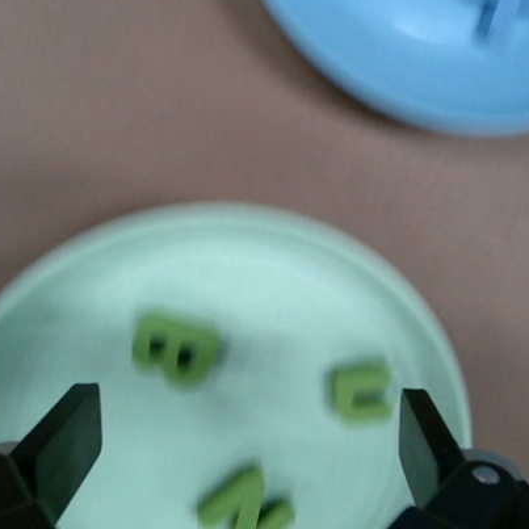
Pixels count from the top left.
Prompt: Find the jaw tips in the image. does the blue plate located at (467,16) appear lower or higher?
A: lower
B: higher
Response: B

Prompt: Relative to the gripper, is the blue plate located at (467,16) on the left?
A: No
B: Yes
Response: A

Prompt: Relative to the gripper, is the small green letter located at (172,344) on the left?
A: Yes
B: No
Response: A

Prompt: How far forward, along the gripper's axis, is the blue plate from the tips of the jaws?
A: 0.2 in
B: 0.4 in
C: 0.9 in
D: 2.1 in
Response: D

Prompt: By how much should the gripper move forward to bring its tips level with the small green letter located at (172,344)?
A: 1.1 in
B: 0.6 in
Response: A

